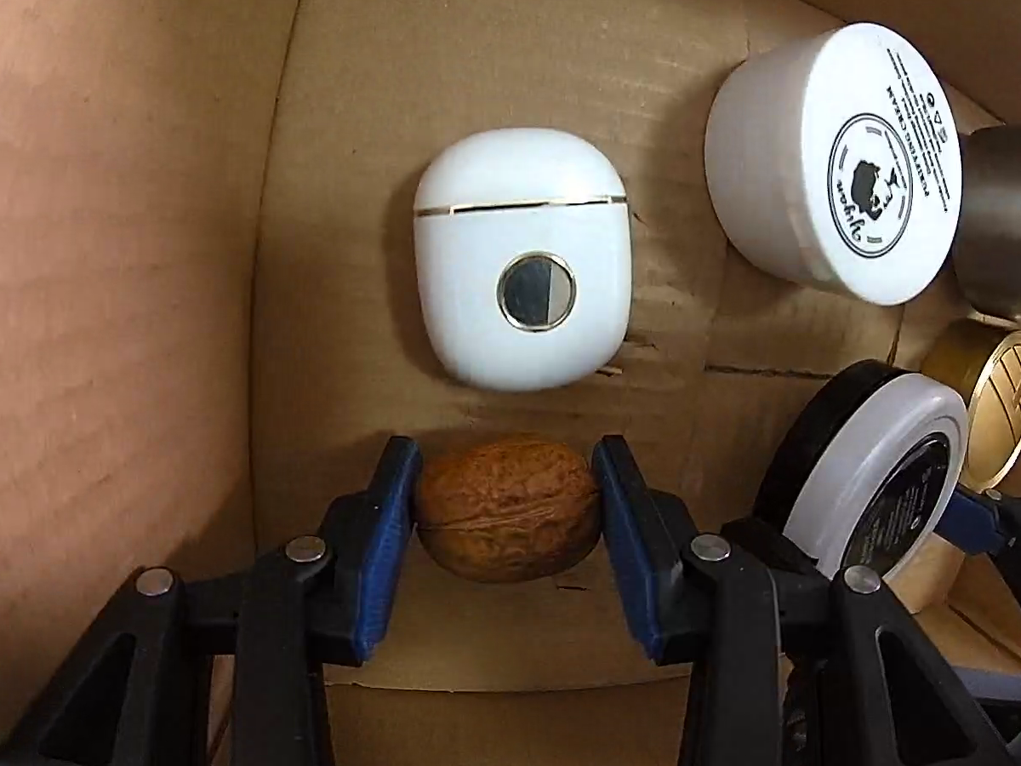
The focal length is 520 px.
Q: Range to the brown walnut at pixel (506, 509)? I need it in centimeters.
A: 9.3 cm.
Q: Give your best guess for how wide the white earbud case at pixel (521, 279) is. I need it in centimeters.
A: 4.3 cm.
Q: In this picture, how far from the camera is the white earbud case at pixel (521, 279)? I need it in centimeters.
A: 9.9 cm.
Q: How far does the compact at pixel (875, 483) lie from the point of view of this shot? I need it in centimeters.
A: 8.8 cm.
